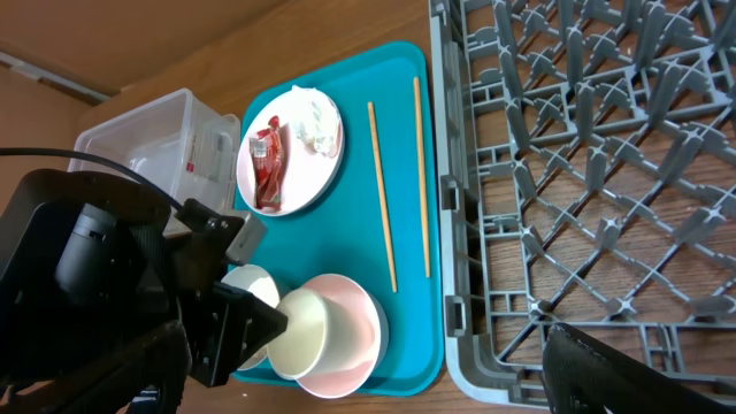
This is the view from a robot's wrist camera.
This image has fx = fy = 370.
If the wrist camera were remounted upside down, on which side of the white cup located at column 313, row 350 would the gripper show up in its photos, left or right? left
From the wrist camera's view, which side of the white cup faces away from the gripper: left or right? left
